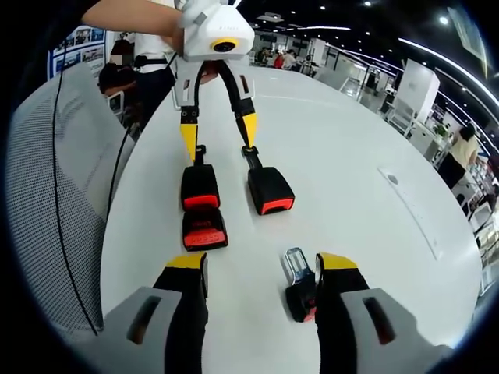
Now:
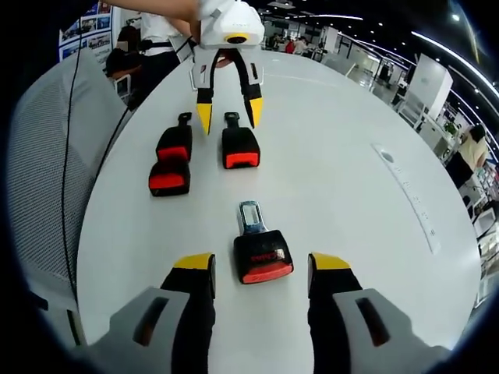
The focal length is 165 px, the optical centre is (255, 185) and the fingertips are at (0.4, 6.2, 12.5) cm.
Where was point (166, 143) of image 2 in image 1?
[191, 190]
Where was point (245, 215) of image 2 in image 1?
[293, 262]
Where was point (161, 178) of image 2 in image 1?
[197, 234]
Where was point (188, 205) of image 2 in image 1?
[229, 258]
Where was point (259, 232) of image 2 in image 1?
[304, 276]
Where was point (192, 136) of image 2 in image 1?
[215, 179]
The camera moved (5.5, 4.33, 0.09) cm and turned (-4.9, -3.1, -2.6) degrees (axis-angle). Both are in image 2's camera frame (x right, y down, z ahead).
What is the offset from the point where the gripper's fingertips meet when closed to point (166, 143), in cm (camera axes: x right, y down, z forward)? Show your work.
Same point in image 1: (191, 190)
Lens distortion: too large to triangulate
Depth by eye ~ 19.8 cm
Right of the camera ~ -12.2 cm
Down from the camera ~ -5.8 cm
Offset = (right, down, depth) - fingertips = (-12.2, -5.8, 19.8) - (0.4, 6.2, 12.5) = (-12.6, -12.0, 7.3) cm
If I closed now, would that point be between the fingertips? no
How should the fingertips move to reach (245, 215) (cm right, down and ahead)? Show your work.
Same point in image 1: (293, 262)
Lens distortion: small
Corrected for the turn = (293, 262) rotated by (4.9, 3.1, 2.6) degrees = (298, 248)
Disparity in x = 298 - 245 = 53 px
Pixels from centre = 298 - 255 = 43 px
Depth = (focal length * move right - pixels from centre * move ahead) / disparity = (165 * 5.5 - 43 * 0.09) / 53 = (907.5 - 3.87) / 53 = 903.63 / 53 = 17.0 cm
Right of the camera = (x - centre x) * depth / focal length = (245 - 255) * 17.0 / 165 = -1.0 cm
Down from the camera = (y - centre y) * depth / focal length = (215 - 185) * 17.0 / 165 = 3.1 cm
Offset = (right, down, depth) - fingertips = (-1.0, 3.1, 17.0) - (0.4, 6.2, 12.5) = (-1.4, -3.1, 4.5) cm
If I closed now, would that point be between the fingertips? no
